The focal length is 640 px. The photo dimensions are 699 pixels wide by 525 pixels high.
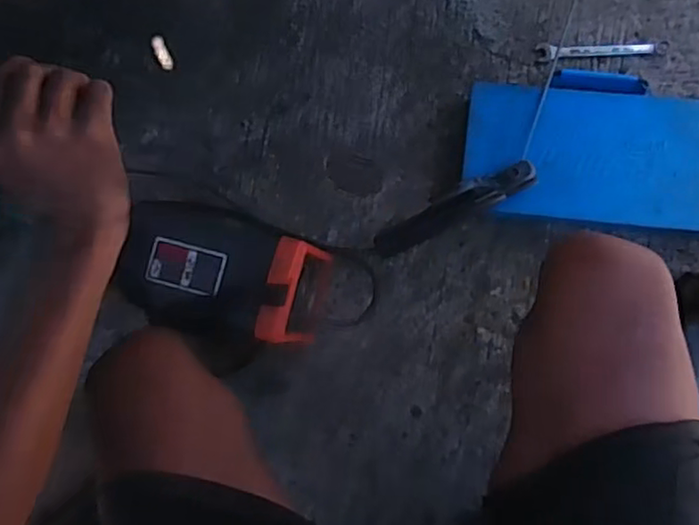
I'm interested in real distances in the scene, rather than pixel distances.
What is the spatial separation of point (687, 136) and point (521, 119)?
0.605ft

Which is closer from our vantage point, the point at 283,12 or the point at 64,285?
the point at 64,285

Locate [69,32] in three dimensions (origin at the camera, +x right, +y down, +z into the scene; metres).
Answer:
(-0.391, -0.321, 0.892)

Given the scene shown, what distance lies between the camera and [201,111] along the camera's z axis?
2.754 feet

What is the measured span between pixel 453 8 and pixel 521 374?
50.0 centimetres

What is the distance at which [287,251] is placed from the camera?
0.638 metres

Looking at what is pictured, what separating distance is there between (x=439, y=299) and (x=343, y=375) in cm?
14.7

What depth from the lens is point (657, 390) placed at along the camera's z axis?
0.460 meters

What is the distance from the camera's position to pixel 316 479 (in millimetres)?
766

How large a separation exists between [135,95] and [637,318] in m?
0.685

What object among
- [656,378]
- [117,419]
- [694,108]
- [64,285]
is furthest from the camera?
[694,108]

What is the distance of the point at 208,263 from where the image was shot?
65.6 cm

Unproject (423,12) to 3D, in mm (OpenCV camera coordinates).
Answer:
(95, -321, 811)

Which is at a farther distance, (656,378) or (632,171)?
(632,171)

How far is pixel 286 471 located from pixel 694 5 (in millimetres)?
745

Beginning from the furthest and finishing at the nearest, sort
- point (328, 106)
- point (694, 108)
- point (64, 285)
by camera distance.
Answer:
point (328, 106), point (694, 108), point (64, 285)

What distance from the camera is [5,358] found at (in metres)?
0.397

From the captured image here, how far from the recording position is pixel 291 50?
836 millimetres

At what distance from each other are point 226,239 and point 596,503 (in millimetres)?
514

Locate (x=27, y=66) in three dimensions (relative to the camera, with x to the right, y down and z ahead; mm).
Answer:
(-211, -129, 421)

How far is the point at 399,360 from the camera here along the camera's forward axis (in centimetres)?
77.5

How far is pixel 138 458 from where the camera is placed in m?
0.558

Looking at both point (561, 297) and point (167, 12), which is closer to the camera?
point (561, 297)
